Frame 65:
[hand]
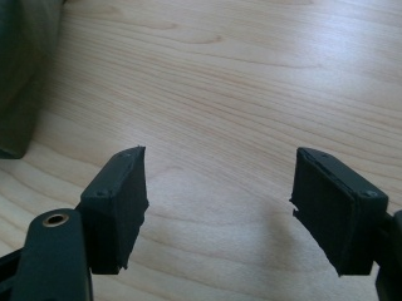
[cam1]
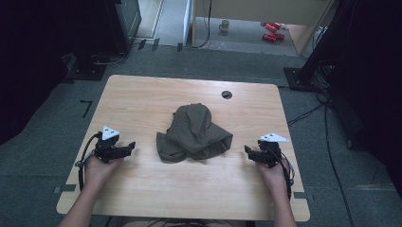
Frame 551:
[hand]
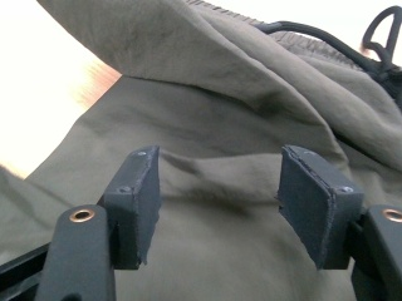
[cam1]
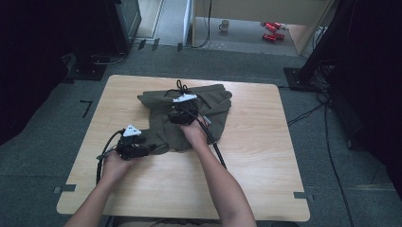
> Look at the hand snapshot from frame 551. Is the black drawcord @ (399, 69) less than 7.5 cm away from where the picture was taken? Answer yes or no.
No.
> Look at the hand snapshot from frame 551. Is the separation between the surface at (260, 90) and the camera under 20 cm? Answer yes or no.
Yes.
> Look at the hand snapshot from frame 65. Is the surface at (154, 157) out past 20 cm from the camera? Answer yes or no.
No.
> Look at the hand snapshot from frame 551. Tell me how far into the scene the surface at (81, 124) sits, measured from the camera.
Roughly 16.5 cm.
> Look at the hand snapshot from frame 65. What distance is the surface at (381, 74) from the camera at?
Approximately 16.1 cm.
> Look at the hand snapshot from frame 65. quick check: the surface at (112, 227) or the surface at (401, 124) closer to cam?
The nearer one is the surface at (112, 227).
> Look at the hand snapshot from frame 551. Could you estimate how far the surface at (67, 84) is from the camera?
It's about 20.0 cm away.
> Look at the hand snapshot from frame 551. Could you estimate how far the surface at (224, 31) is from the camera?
Looks like 11.5 cm.
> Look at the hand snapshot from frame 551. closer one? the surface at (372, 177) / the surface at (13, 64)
The surface at (372, 177) is closest.
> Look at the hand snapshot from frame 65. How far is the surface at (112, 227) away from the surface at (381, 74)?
It comes to 17.1 cm.
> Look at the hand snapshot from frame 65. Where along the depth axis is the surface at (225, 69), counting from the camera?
It's about 16.6 cm away.
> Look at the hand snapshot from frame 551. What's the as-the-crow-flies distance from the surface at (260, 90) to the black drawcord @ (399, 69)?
That's roughly 9.0 cm.
